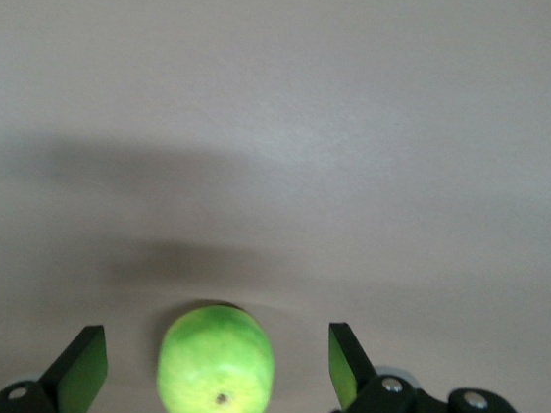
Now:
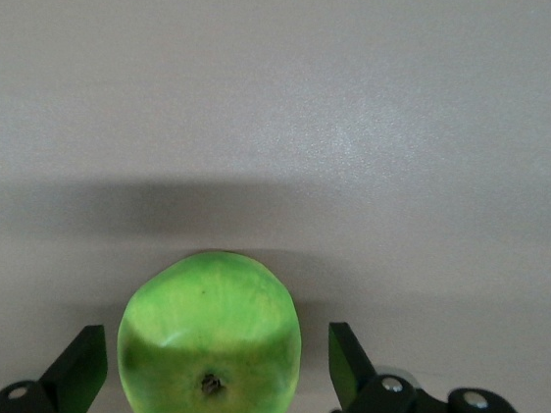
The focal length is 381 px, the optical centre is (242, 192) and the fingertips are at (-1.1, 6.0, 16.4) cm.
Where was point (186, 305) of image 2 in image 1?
[213, 352]
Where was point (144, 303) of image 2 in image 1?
[184, 349]
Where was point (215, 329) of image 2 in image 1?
[228, 369]
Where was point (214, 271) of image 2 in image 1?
[228, 330]
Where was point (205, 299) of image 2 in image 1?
[224, 350]
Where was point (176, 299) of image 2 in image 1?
[206, 347]
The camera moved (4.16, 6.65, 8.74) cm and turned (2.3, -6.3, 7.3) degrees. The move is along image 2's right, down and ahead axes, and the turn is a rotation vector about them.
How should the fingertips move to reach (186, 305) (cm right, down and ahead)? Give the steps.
In image 1: (213, 352)
Lens distortion: small
Corrected for the turn = (213, 352) rotated by (-2.3, 6.3, -7.3) degrees = (277, 370)
Shift in x = 277 - 186 = 91 px
Pixels from centre = 277 - 242 = 35 px
Depth = (focal length · move right - pixels from centre · move ahead) / shift = (381 · 4.16 - 35 · 8.74) / 91 = (1584.96 - 305.9) / 91 = 1279.06 / 91 = 14.1 cm
Right of the camera = (x - centre x) · depth / focal length = (186 - 242) · 14.1 / 381 = -2.1 cm
Down from the camera = (y - centre y) · depth / focal length = (305 - 192) · 14.1 / 381 = 4.2 cm
From the fingertips = (right, down, depth) - fingertips = (-2.1, 4.2, 14.1) - (-1.1, 6.0, 16.4) = (-1.0, -1.8, -2.3) cm
Between the fingers? no
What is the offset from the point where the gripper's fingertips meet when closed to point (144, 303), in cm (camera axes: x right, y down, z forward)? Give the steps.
In image 1: (184, 349)
Lens distortion: small
Corrected for the turn = (184, 349) rotated by (-2.3, 6.3, -7.3) degrees = (247, 369)
Shift in x = 247 - 144 = 103 px
Pixels from centre = 247 - 242 = 5 px
Depth = (focal length · move right - pixels from centre · move ahead) / shift = (381 · 4.16 - 5 · 8.74) / 103 = (1584.96 - 43.7) / 103 = 1541.26 / 103 = 15.0 cm
Right of the camera = (x - centre x) · depth / focal length = (144 - 242) · 15.0 / 381 = -3.9 cm
Down from the camera = (y - centre y) · depth / focal length = (303 - 192) · 15.0 / 381 = 4.4 cm
From the fingertips = (right, down, depth) - fingertips = (-3.9, 4.4, 15.0) - (-1.1, 6.0, 16.4) = (-2.8, -1.6, -1.4) cm
Between the fingers? maybe
